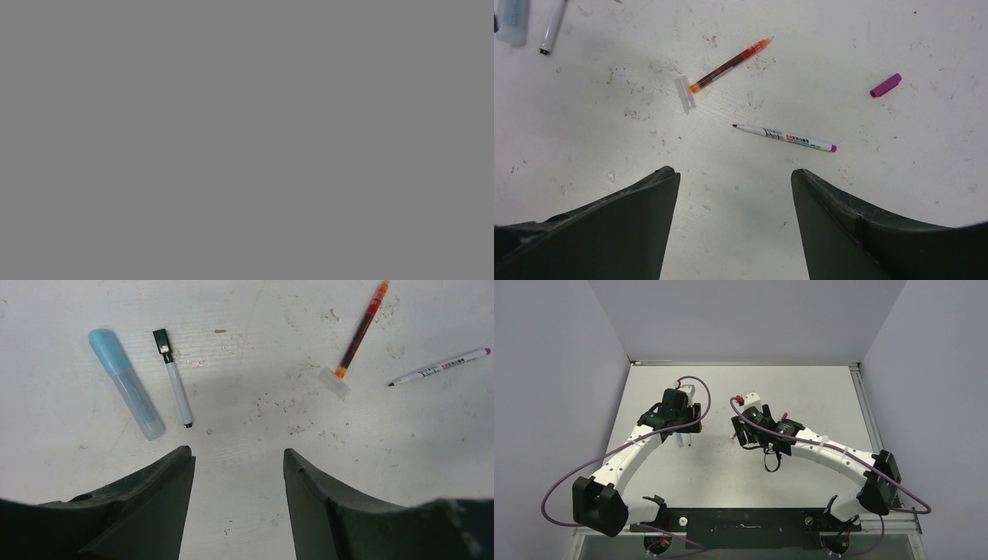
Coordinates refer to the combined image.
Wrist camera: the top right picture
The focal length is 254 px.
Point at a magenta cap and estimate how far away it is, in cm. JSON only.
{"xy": [886, 85], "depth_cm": 32.5}
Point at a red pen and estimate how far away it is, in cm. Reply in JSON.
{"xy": [730, 64], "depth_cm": 31.0}
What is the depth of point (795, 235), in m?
0.324
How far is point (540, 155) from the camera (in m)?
0.301
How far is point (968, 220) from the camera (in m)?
0.342
